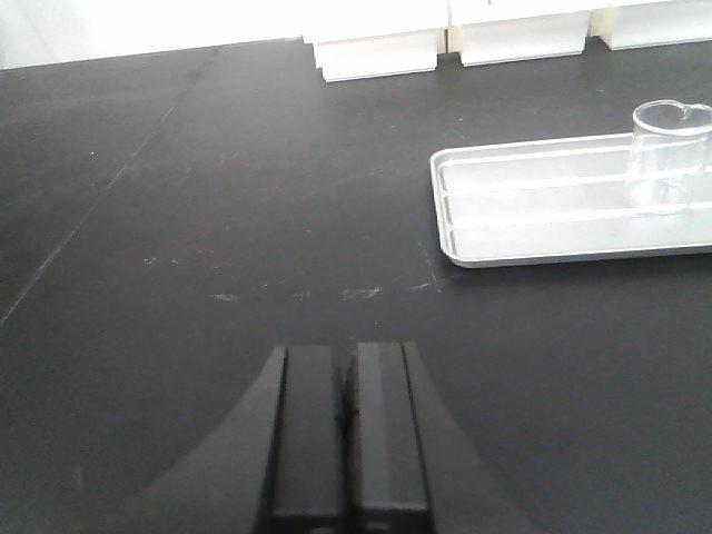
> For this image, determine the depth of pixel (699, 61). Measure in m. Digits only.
0.53
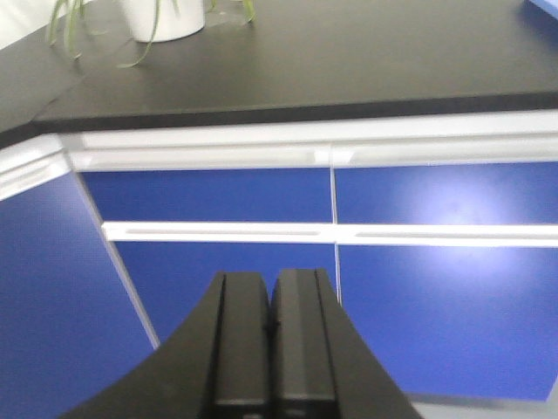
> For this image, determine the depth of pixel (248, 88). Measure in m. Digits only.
0.58
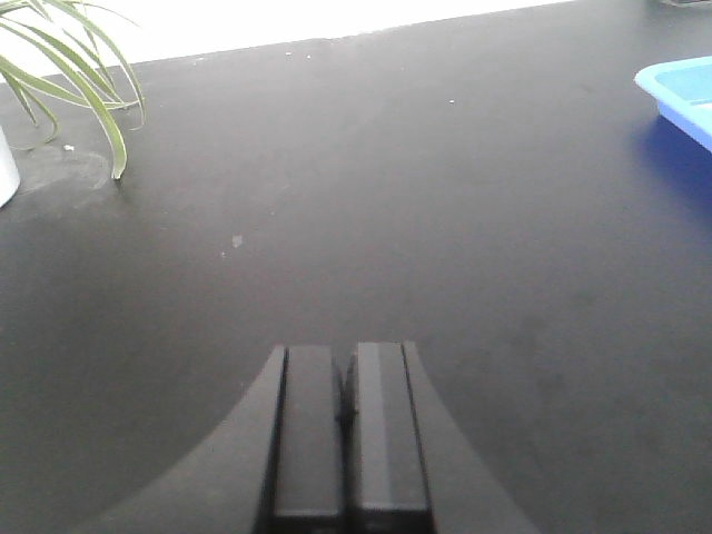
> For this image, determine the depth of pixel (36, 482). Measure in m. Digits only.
0.26
